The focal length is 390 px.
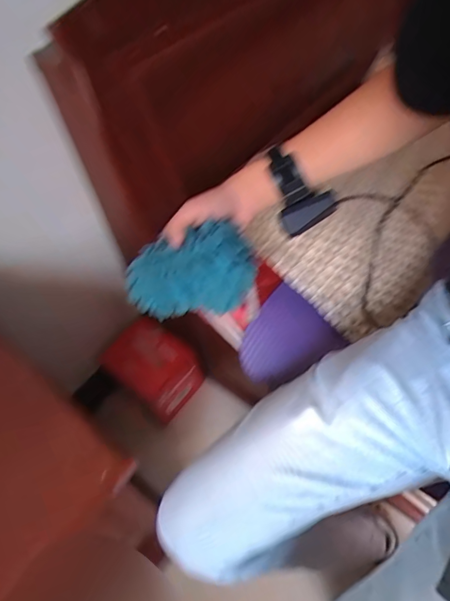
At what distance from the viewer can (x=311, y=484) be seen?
0.427 m

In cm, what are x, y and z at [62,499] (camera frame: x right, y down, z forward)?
(-22.1, 27.1, 52.8)

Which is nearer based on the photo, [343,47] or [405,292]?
[405,292]

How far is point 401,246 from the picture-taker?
1.995 ft

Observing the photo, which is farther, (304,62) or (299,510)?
(304,62)

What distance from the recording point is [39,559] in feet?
1.703

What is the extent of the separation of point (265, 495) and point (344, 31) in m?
1.073

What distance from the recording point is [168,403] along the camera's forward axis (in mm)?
933

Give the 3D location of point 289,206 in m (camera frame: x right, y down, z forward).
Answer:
(0.076, -0.111, 0.457)

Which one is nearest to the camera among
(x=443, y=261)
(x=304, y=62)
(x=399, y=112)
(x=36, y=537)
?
(x=399, y=112)

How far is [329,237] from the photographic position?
0.593m

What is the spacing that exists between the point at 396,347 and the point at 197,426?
79.5cm

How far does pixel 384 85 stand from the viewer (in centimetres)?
39.3

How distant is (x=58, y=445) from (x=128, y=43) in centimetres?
54.0

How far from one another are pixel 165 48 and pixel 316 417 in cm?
54.0

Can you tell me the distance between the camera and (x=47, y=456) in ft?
1.680

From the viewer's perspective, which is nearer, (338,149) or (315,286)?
(338,149)

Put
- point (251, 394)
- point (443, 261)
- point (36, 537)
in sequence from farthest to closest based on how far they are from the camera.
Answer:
point (251, 394)
point (443, 261)
point (36, 537)

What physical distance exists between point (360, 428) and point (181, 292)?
0.246 m

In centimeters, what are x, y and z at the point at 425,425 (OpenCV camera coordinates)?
(19.9, 12.4, 38.4)

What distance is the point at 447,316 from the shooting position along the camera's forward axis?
0.416 meters

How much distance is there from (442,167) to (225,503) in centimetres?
59.9

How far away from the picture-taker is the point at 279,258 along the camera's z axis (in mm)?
608
